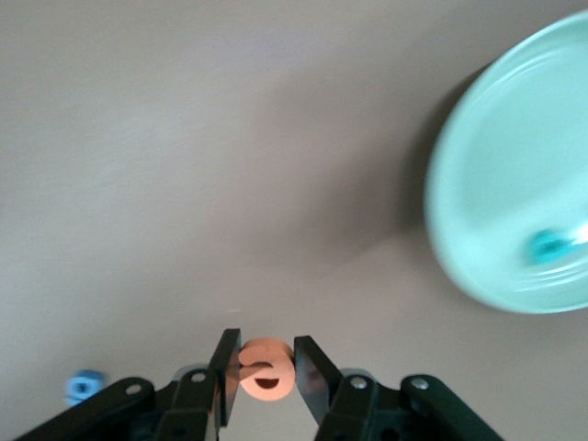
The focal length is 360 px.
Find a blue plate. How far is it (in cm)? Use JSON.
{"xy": [507, 192], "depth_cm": 25.3}
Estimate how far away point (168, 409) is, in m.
0.106
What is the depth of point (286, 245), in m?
0.265
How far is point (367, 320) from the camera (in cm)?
28.8
